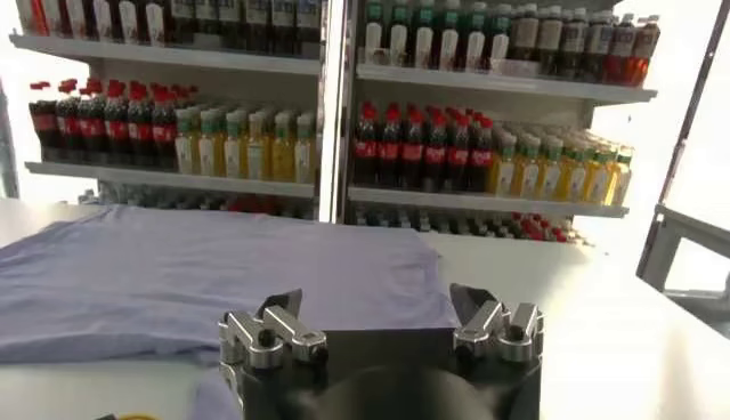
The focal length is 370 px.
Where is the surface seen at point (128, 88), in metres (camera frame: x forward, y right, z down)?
(1.400, -0.910, -0.465)

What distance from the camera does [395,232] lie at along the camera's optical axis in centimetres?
63.3

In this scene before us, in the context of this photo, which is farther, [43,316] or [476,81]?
[476,81]

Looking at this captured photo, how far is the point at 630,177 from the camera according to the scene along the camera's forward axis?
1.146 meters

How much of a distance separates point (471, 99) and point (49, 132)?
1411 millimetres

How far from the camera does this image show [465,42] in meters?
1.097

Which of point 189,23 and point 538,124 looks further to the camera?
point 538,124

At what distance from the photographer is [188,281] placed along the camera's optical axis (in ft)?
1.415

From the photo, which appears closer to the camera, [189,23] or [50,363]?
[50,363]

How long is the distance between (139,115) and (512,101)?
50.90 inches

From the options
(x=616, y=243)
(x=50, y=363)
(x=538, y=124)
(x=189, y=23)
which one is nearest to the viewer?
(x=50, y=363)

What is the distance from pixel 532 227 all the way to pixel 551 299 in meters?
0.878

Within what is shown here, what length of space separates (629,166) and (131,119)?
4.990 ft

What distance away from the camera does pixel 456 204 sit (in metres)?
1.155

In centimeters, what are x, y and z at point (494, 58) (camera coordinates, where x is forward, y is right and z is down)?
(109.6, 37.0, -45.0)

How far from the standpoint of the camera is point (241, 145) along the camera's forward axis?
1.136 m

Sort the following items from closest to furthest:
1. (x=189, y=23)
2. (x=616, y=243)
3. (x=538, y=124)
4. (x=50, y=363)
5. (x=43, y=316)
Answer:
(x=50, y=363) < (x=43, y=316) < (x=189, y=23) < (x=616, y=243) < (x=538, y=124)

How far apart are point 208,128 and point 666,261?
4.497ft

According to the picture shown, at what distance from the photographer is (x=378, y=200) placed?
1.143 metres

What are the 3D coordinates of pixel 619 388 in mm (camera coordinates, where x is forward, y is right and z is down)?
(325, 220, 155)

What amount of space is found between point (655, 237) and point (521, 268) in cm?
77.0

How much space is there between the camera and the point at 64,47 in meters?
1.063

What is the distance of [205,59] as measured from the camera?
1.061 m
